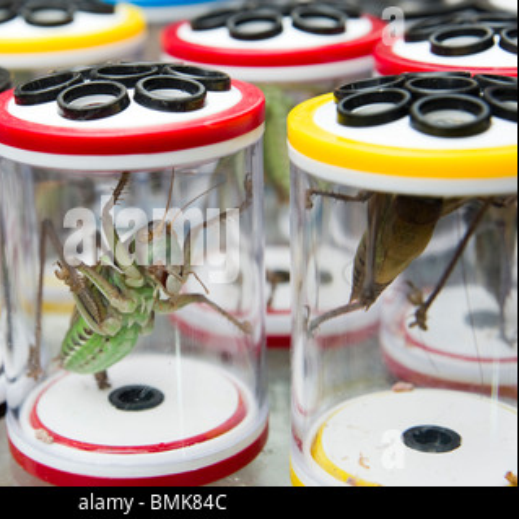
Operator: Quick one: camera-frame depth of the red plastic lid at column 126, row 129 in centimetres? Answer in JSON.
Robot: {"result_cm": 34.1}
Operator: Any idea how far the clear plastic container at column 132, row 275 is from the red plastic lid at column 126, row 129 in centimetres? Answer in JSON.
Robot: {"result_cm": 4.0}
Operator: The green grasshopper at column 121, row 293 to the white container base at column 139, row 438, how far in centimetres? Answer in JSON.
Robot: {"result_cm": 3.1}
